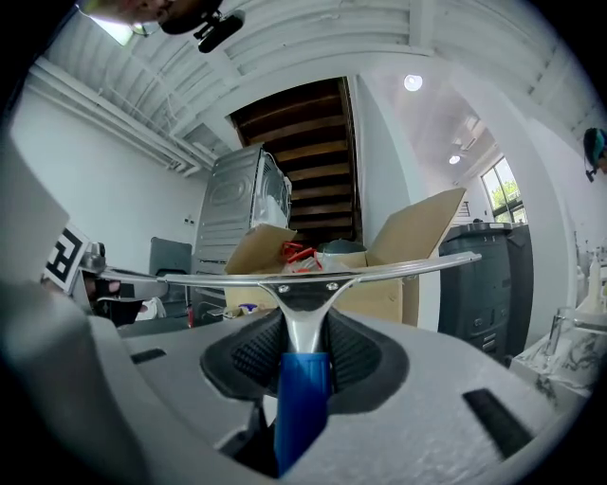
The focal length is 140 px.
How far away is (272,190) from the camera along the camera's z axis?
3.275 feet

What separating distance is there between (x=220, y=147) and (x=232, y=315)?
7.628 feet

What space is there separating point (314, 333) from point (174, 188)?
279.0cm

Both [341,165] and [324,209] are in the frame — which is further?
[324,209]

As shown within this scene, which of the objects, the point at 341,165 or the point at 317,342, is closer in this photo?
the point at 317,342

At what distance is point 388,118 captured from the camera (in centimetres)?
58.1

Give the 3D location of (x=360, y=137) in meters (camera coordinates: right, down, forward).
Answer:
(0.657, -1.184, 1.413)

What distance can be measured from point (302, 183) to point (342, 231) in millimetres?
1040

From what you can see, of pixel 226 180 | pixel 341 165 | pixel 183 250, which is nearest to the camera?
pixel 226 180

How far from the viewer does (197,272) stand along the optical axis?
82.2 centimetres

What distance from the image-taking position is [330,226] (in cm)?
221.1

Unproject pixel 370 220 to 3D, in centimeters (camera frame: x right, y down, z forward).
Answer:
(74.3, -20.6, 153.3)

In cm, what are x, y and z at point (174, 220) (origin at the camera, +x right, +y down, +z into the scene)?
(-204.0, -28.2, 175.5)

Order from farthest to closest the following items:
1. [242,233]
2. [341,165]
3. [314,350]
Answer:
[341,165], [242,233], [314,350]

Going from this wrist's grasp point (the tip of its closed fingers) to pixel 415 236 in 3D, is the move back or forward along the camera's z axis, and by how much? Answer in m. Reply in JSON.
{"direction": "forward", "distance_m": 0.222}

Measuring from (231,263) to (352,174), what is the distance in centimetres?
160.6

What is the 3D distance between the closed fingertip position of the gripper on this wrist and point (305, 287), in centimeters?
1.6

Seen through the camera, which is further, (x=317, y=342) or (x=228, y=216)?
(x=228, y=216)

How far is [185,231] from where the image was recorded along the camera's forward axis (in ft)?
6.408

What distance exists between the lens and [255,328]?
69 mm

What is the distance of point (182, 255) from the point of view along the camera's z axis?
173.5cm

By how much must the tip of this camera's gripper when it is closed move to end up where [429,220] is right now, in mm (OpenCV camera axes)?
(331, -100, 196)

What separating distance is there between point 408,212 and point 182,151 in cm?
254.5

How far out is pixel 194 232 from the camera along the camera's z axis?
6.999ft

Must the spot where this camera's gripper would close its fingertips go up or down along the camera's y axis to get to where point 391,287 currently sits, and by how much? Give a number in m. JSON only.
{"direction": "down", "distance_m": 0.050}

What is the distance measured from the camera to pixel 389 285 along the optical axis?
263mm

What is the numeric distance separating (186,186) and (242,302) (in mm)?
2625
